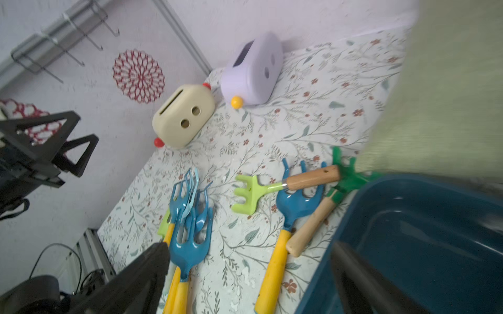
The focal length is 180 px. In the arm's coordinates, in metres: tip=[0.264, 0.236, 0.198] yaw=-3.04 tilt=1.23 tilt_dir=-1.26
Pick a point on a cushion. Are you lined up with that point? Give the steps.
Cushion: pixel (448, 81)
Going straight down, the gripper lands at: (310, 282)
Offset right in the picture ≈ 0.173 m
Offset up in the picture ≈ 0.135 m
Picture right, in the arm's axes = (cos(yaw), sin(yaw)) = (cos(-3.04), sin(-3.04)) = (-0.995, -0.101)
Picture up, in the arm's axes = (-sin(yaw), cos(yaw)) = (0.101, -0.995)
Move = offset right × picture right + offset up × picture up = 0.173 × (-0.995, -0.101) + 0.135 × (0.101, -0.995) = (-0.158, -0.152) m
Target = tip + move = (0.264, 0.236) + (-0.158, -0.152) = (0.106, 0.084) m
Length of the move = √((-0.158)² + (-0.152)²) = 0.219 m
Lined up (within 0.02 m)? 0.219 ≥ 0.02, so no
